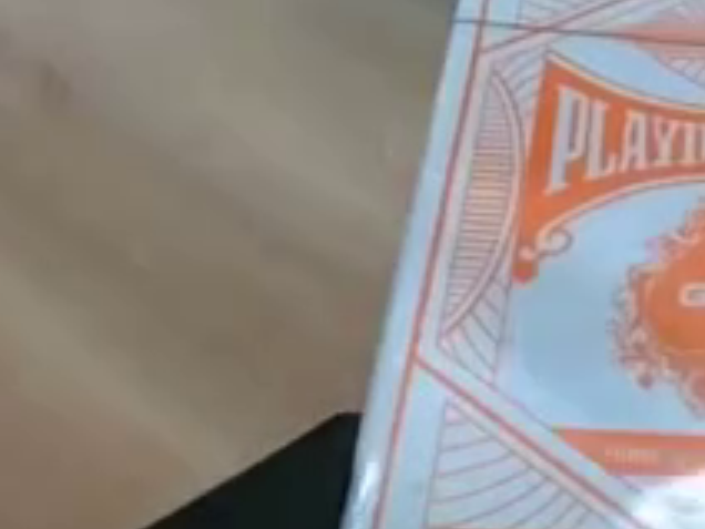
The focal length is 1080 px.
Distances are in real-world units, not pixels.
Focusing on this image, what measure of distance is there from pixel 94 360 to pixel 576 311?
9.2 cm

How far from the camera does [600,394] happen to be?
0.320 feet

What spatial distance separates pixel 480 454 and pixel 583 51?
0.164 ft

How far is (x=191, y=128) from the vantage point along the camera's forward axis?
8.11 inches

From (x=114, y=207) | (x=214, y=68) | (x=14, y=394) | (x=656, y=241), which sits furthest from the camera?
(x=214, y=68)

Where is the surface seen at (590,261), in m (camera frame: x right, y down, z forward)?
(0.024, 0.000, 0.106)

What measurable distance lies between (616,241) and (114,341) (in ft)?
0.308

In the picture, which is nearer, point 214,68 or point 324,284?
point 324,284

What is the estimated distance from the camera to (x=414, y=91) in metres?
0.206

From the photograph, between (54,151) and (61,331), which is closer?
(61,331)

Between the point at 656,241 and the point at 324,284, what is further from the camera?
the point at 324,284

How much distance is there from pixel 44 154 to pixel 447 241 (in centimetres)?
11.4

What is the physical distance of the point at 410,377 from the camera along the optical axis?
0.338 ft

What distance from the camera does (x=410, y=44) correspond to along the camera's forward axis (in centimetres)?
21.5

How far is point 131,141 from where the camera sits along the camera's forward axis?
0.675ft

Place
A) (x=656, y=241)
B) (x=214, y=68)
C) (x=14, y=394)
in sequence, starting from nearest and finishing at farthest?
(x=656, y=241)
(x=14, y=394)
(x=214, y=68)

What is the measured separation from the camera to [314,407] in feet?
0.535

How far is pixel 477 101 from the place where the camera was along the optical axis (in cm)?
12.0

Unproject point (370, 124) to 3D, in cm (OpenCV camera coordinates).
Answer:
(0.4, -2.5, 20.2)

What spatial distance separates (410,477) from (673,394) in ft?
0.082

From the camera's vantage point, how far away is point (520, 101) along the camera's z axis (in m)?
0.119

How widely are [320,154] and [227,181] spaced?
0.016m

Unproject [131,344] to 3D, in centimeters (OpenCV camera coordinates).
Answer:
(-3.2, 1.2, 17.5)
